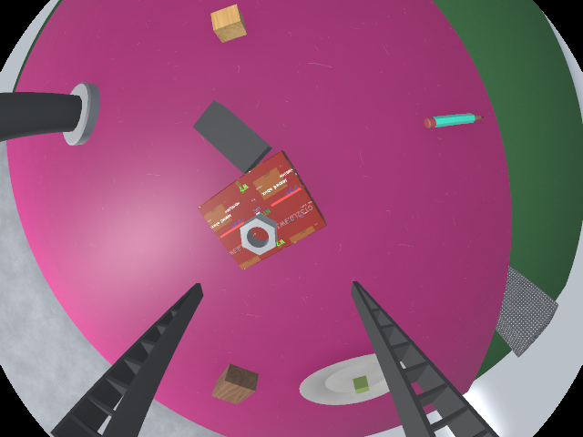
- the block at pixel [228, 24] lateral offset relative to the gripper: Left 4 centimetres.
- nearest fingertip candidate the plate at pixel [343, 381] vs the block at pixel [235, 384]: The block.
- shift to point the jaws at the cube at pixel [361, 384]: Right 13 centimetres, down 26 centimetres.
- gripper-frame in-plane gripper move to the box at pixel [266, 198]: Left 1 centimetre, up 5 centimetres.
- fingertips to the block at pixel [228, 24] along approach axis: 5 centimetres.
- the block at pixel [231, 137] along-axis distance ahead of gripper: 5 centimetres.
